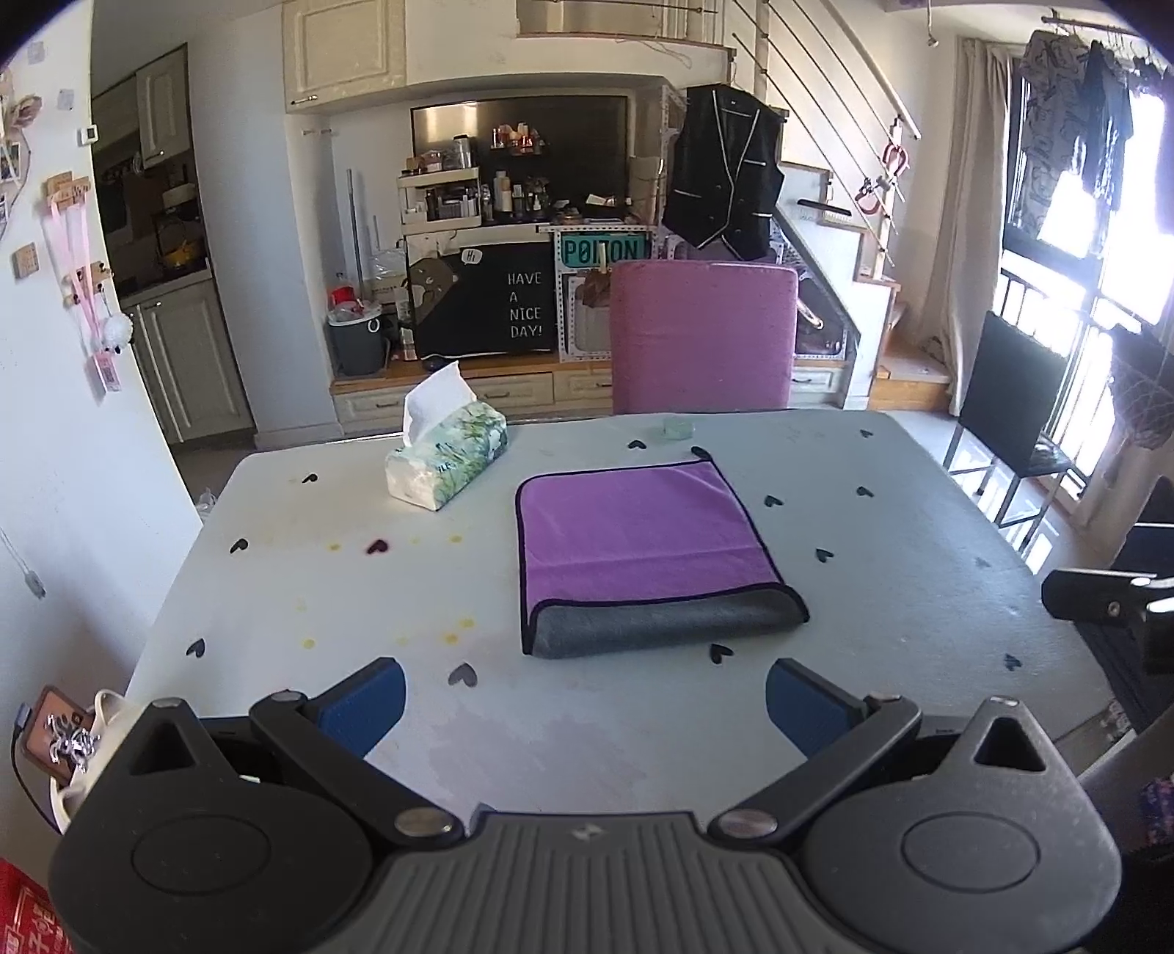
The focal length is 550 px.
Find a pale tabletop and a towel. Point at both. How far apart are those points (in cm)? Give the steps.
Pale tabletop: at (916, 585), depth ~ 58.7 cm
Towel: at (646, 546), depth ~ 64.1 cm
Difference across the image ~ 34.2 cm
Depth difference = 64.1 - 58.7 = 5.4 cm
Distance = sqrt(difference across the image**2 + depth difference**2) = sqrt(34.2**2 + 5.4**2) = 34.6 cm
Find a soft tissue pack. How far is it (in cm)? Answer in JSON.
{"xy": [447, 458], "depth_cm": 68.5}
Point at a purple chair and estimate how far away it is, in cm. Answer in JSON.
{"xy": [703, 338], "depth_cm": 195.2}
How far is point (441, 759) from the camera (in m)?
0.438
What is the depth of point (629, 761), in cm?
44.1
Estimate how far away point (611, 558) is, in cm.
62.6
